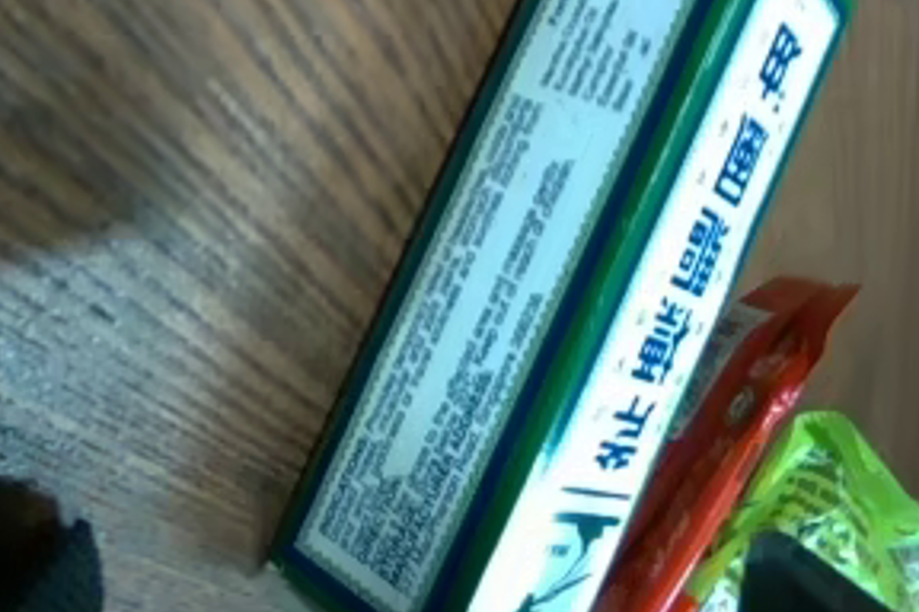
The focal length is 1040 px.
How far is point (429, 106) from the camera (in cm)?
11.5
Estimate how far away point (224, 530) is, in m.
0.114
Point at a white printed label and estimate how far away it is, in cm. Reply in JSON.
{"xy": [448, 371], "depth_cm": 11.6}
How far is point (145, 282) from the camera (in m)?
0.092
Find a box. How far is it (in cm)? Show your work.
Location: (457, 517)
Opposite edges: (429, 195), (714, 324)
Apparent size = √((714 − 429)² + (324 − 195)²) = 313 px
Physical size ≈ 3.7 cm
Depth = focal length × physical size ÷ apparent size = 1040 × 3.7 ÷ 313 = 12.3 cm
